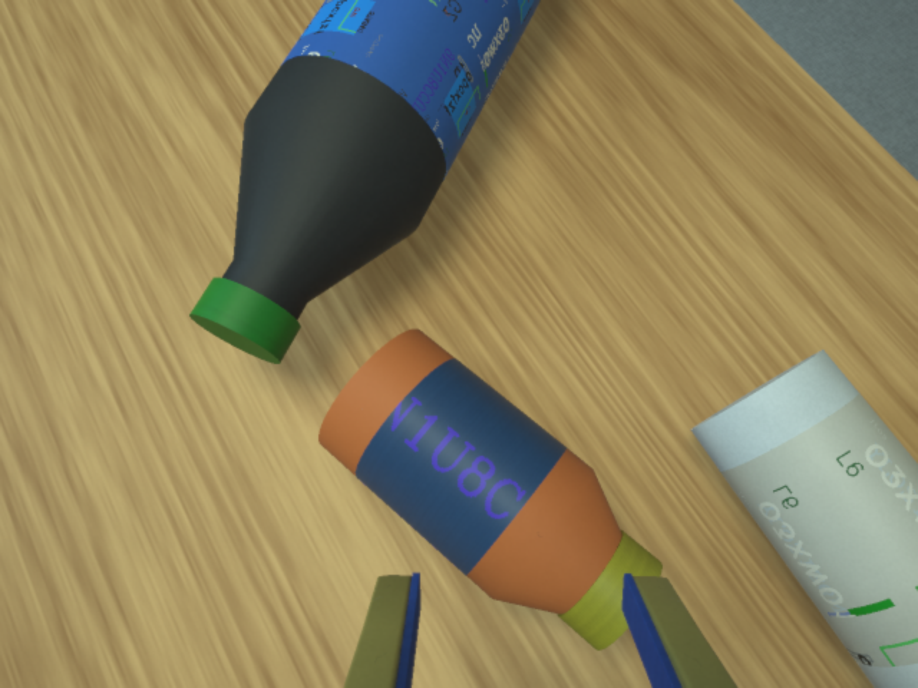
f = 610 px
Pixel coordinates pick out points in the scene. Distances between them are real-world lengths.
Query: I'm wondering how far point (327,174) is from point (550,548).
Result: 120 millimeters
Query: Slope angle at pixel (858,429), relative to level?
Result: 14 deg
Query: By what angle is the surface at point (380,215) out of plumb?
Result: 20 deg
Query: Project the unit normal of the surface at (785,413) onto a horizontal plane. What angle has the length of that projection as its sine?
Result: 22 deg
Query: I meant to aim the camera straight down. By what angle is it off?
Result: 19 deg
